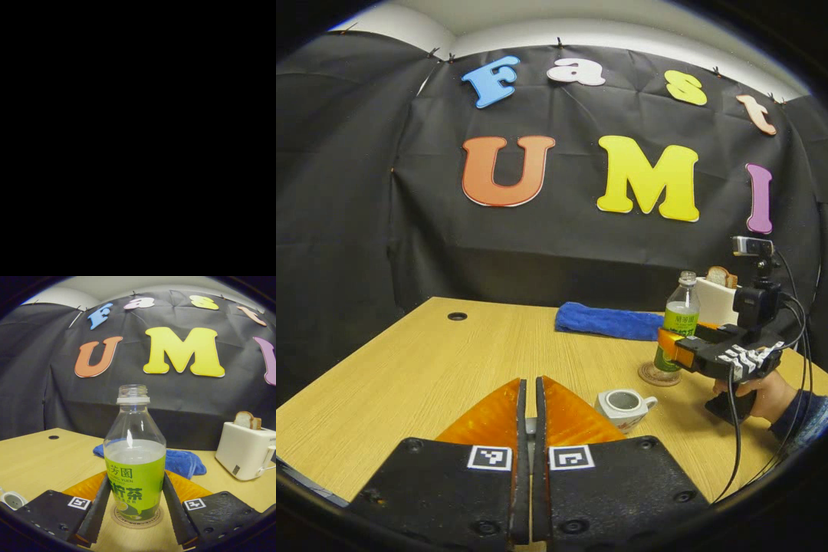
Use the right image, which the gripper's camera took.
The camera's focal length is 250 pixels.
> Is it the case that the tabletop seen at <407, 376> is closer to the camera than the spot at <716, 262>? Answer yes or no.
yes
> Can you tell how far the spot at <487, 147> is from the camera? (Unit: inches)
28.4 inches
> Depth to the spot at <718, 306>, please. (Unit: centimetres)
55.2 centimetres
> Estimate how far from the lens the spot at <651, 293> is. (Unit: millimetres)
748 millimetres
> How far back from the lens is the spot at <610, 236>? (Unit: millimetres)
727 millimetres
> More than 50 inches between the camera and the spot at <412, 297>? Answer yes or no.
no
